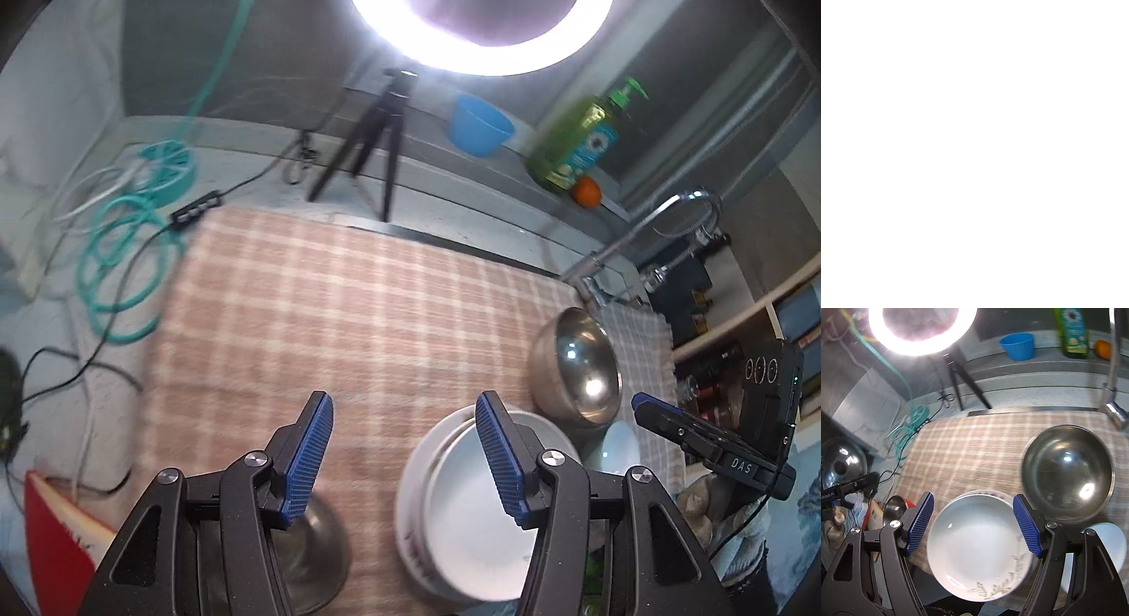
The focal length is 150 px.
Which is closest to the camera between the checked cloth at (983, 449) and the point at (1022, 507)? The point at (1022, 507)
Tell which is farther away: the point at (934, 445) or the point at (947, 579). The point at (934, 445)
which one closer to camera, the point at (1060, 469) or the point at (871, 364)? The point at (1060, 469)
When you look at this photo, can you tell me which of the two, the white plates at (978, 547) or the point at (878, 382), is positioned farther away from the camera that took it? The point at (878, 382)
